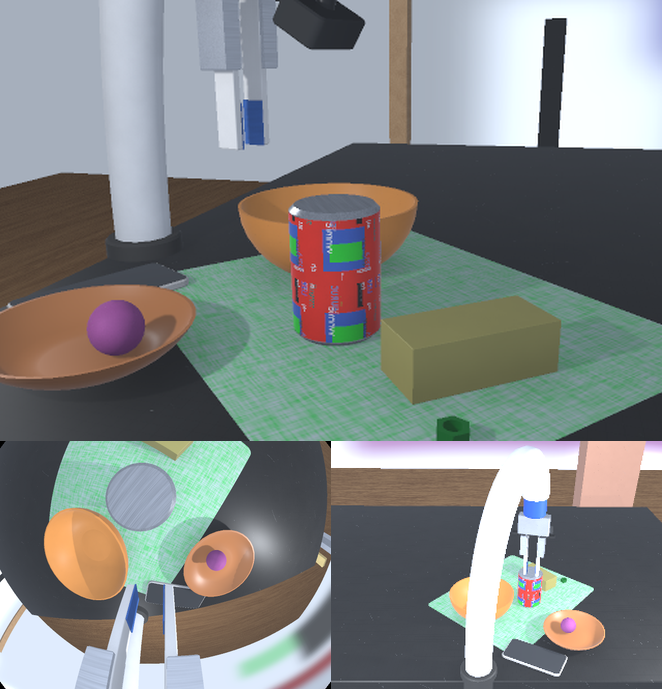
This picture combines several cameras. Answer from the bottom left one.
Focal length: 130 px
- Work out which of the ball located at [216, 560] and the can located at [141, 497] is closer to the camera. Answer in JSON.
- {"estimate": "can"}
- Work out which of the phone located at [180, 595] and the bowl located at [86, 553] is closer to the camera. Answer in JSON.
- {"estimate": "bowl"}
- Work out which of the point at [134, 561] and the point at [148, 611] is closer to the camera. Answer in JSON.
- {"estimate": "point at [134, 561]"}
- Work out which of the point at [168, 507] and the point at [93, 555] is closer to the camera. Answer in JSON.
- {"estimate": "point at [168, 507]"}
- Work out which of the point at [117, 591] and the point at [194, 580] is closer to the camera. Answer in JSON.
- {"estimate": "point at [117, 591]"}
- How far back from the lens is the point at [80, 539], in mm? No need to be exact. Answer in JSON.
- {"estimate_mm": 236}
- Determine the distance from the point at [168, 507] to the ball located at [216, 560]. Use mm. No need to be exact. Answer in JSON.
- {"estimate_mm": 151}
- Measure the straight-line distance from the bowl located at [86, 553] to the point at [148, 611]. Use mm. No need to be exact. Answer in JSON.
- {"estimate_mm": 244}
